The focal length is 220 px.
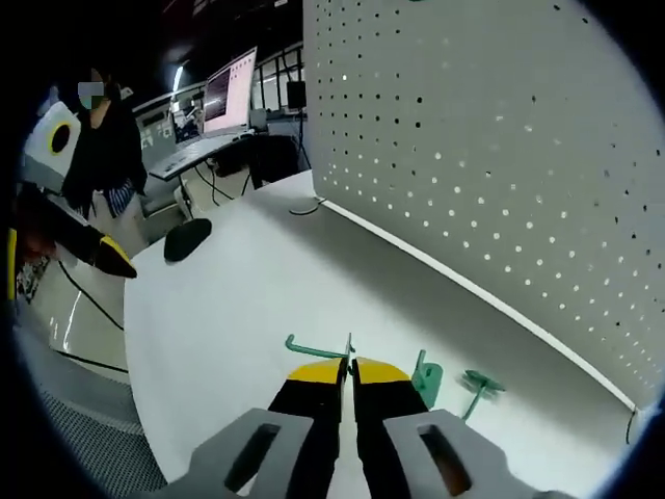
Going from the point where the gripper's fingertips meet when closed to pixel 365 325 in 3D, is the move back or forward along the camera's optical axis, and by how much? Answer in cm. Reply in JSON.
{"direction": "forward", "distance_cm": 7.0}

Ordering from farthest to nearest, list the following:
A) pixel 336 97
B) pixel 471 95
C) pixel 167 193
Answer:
pixel 167 193 > pixel 336 97 > pixel 471 95

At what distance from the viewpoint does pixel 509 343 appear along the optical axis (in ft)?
0.54

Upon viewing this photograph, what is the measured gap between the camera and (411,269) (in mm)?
250

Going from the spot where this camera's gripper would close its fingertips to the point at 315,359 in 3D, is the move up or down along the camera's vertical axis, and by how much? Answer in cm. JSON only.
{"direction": "down", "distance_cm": 3.4}

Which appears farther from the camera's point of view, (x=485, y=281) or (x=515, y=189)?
(x=485, y=281)

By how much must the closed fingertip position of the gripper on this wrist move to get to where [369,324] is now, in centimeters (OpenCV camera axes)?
(1.0, 0.9, 7.1)

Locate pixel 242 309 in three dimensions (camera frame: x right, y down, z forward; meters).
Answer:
(-0.111, 0.057, 0.211)

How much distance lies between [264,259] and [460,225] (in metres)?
0.23

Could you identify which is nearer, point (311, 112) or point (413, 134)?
point (413, 134)

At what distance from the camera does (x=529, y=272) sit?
0.16 m

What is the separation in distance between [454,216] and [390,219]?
91 millimetres

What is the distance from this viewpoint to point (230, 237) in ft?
1.02

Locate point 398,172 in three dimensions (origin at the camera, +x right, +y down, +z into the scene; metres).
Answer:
(0.058, -0.093, 0.228)

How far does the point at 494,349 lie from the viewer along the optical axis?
0.16 metres

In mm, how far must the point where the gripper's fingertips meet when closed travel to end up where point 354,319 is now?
76

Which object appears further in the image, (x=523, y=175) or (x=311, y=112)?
(x=311, y=112)

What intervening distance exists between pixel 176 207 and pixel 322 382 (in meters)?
1.61

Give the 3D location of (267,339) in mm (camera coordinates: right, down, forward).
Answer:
(-74, 78, 186)

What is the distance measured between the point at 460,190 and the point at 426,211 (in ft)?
0.16

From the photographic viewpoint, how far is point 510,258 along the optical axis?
0.552ft

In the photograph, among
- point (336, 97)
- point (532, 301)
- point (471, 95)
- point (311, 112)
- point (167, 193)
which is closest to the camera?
point (471, 95)

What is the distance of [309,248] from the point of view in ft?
0.93

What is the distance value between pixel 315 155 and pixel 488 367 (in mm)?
363

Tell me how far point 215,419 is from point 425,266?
274 millimetres

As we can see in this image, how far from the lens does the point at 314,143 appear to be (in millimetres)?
311

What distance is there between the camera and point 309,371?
0.279 feet
